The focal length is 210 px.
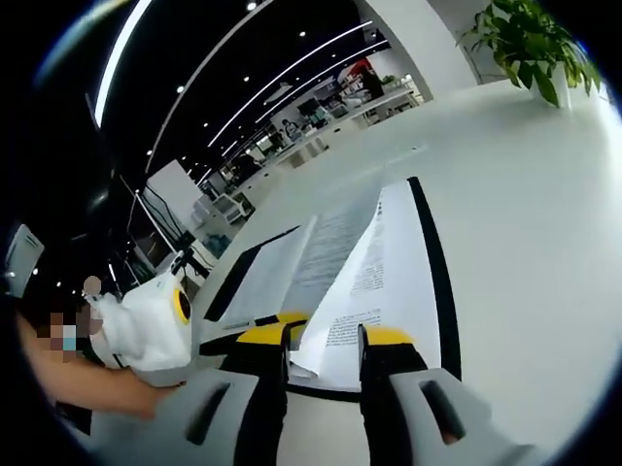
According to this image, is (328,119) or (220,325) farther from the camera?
(328,119)

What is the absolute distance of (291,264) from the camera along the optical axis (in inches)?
12.90

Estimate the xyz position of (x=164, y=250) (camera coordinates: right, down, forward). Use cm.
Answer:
(-51.9, 4.5, 54.6)

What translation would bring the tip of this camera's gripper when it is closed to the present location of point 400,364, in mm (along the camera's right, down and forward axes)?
(29, -11, -59)

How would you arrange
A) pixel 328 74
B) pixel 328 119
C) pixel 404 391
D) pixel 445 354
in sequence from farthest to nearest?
pixel 328 74, pixel 328 119, pixel 445 354, pixel 404 391

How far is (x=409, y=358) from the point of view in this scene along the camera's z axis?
2.73 inches

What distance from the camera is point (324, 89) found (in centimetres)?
403.4

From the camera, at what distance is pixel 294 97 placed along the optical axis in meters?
5.35

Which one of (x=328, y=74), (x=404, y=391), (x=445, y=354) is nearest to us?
(x=404, y=391)

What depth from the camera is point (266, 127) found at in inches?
208.37

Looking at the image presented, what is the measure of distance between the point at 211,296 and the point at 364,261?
0.44m

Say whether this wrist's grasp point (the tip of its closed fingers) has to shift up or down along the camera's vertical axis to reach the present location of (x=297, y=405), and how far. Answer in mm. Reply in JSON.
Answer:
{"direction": "down", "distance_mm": 95}

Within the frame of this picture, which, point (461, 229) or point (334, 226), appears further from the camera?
point (334, 226)

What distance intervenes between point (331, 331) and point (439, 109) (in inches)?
31.15

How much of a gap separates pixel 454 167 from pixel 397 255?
0.20m

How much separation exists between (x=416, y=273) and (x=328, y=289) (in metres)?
0.09

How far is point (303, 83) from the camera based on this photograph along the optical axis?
5.09 metres

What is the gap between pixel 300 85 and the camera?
5.15m

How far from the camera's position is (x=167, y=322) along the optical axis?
95mm

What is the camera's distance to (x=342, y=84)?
13.350ft

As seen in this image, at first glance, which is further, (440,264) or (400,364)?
(440,264)

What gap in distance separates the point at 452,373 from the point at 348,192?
38.8cm

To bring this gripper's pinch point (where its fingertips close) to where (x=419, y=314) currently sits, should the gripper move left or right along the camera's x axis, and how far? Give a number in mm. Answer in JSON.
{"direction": "right", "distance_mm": 76}

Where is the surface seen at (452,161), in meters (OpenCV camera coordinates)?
(0.227, -0.129, 0.279)

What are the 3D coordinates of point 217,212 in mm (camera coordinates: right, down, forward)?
(-1789, -445, 3270)

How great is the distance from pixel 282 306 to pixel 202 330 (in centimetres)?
11.7

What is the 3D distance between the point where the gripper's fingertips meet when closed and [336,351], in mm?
53
